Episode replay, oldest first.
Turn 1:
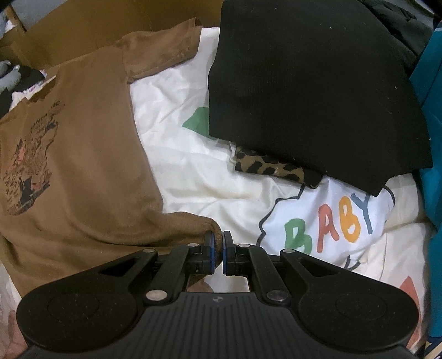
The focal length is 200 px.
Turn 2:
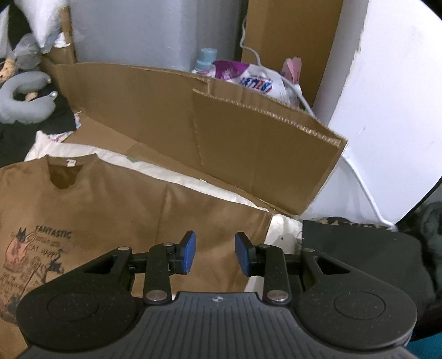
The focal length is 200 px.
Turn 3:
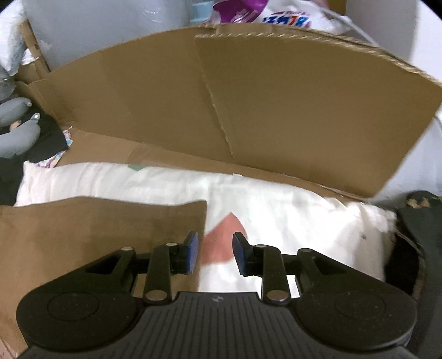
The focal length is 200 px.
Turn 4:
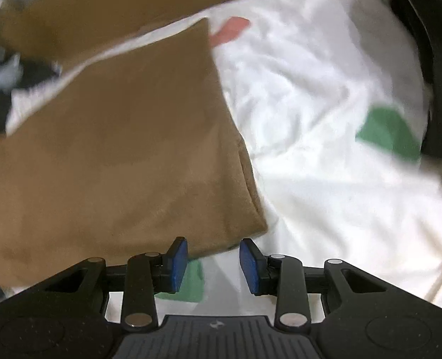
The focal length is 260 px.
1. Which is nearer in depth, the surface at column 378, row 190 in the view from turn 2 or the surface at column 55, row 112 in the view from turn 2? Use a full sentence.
Checking the surface at column 378, row 190 in the view from turn 2 against the surface at column 55, row 112 in the view from turn 2, the one with less depth is the surface at column 378, row 190 in the view from turn 2.
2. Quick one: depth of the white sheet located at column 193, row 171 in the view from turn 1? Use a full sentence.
The estimated depth of the white sheet located at column 193, row 171 in the view from turn 1 from the camera is 230mm.
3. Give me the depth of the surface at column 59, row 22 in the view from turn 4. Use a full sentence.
The estimated depth of the surface at column 59, row 22 in the view from turn 4 from the camera is 536mm.
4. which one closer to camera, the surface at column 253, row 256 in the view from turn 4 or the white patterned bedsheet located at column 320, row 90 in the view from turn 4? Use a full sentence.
When the surface at column 253, row 256 in the view from turn 4 and the white patterned bedsheet located at column 320, row 90 in the view from turn 4 are compared by distance to the camera, the closer is the surface at column 253, row 256 in the view from turn 4.
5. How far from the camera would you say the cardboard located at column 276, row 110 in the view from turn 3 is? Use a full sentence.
From the lens, the cardboard located at column 276, row 110 in the view from turn 3 is about 192mm away.
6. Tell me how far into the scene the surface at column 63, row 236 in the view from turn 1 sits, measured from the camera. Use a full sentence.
The z-distance from the camera to the surface at column 63, row 236 in the view from turn 1 is 189mm.
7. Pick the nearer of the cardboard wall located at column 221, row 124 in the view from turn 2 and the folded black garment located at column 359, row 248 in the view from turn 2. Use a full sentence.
Looking at the cardboard wall located at column 221, row 124 in the view from turn 2 and the folded black garment located at column 359, row 248 in the view from turn 2, the camera sits closer to the folded black garment.
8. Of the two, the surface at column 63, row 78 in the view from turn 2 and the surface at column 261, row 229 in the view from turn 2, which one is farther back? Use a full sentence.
Between the surface at column 63, row 78 in the view from turn 2 and the surface at column 261, row 229 in the view from turn 2, the one lying at greater depth is the surface at column 63, row 78 in the view from turn 2.
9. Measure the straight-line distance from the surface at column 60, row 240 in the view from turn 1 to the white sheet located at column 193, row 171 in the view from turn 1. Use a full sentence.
distance from the surface at column 60, row 240 in the view from turn 1 to the white sheet located at column 193, row 171 in the view from turn 1 is roughly 188mm
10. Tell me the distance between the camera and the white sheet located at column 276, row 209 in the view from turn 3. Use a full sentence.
Looking through the camera, the white sheet located at column 276, row 209 in the view from turn 3 is about 268mm away.
